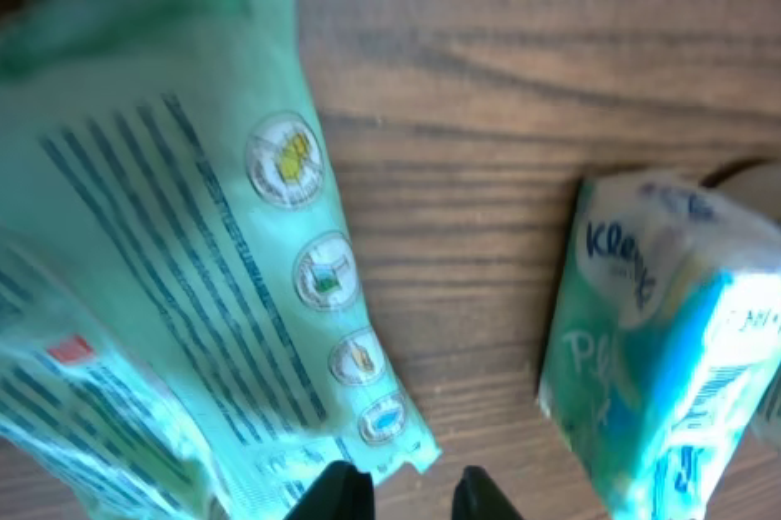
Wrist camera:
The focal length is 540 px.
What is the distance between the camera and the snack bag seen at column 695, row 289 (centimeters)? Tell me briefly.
9.6 cm.
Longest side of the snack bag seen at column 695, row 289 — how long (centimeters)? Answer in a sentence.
I'd say 7.1 cm.
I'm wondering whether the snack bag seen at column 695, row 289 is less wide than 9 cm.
yes
